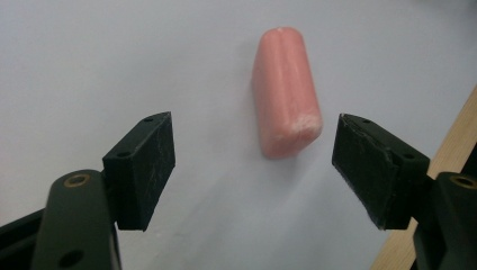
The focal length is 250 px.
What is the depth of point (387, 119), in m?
0.203
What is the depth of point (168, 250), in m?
0.158
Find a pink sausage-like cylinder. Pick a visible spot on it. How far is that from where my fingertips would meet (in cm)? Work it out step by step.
Where the fingertips would meet: pixel (249, 124), depth ~ 10.8 cm
Pink sausage-like cylinder: pixel (288, 115), depth ~ 13.8 cm
Ahead = object depth - fingertip depth = 13.8 - 10.8 = 3.0 cm
Right of the fingertips ~ 2.3 cm
Down from the fingertips ~ -0.7 cm
Total distance = sqrt(ahead**2 + right**2 + down**2) = sqrt(3.0**2 + 2.3**2 + (-0.7)**2) = 3.8 cm
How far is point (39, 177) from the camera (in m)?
0.167
